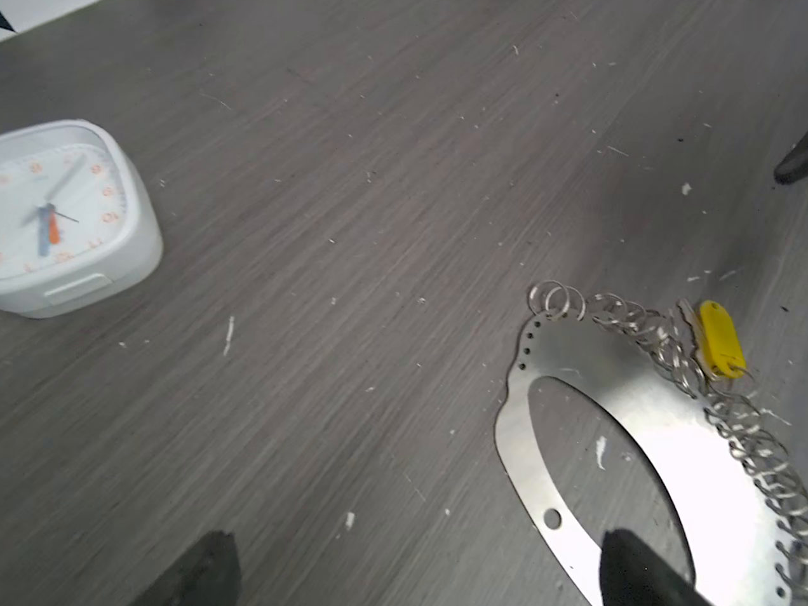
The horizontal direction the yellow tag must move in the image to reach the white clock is left.
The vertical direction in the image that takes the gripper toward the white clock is up.
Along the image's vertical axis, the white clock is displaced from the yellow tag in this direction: up.
